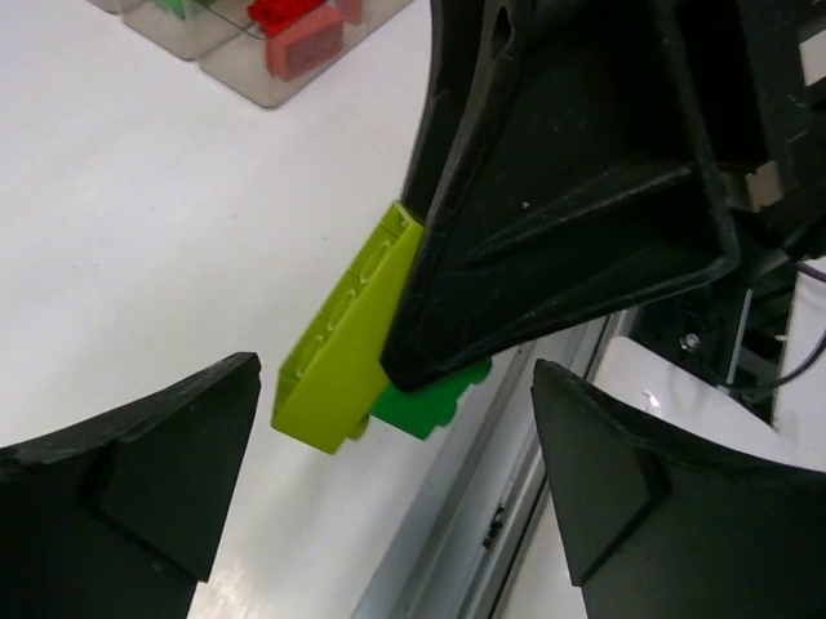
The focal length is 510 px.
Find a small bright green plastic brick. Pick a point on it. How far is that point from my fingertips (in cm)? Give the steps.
Where the fingertips would meet: pixel (392, 371), depth ≈ 14.9 cm
Small bright green plastic brick: pixel (331, 377), depth ≈ 12.3 cm
Forward = object depth − fingertip depth = 12.3 − 14.9 = -2.6 cm
Right of the fingertips ≈ -1.4 cm
Down from the fingertips ≈ -0.1 cm
Distance = √(forward² + right² + down²) = √((-2.6)² + (-1.4)² + (-0.1)²) = 3.0 cm
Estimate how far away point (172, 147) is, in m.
0.356
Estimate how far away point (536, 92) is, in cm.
9.8
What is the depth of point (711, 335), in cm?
35.7
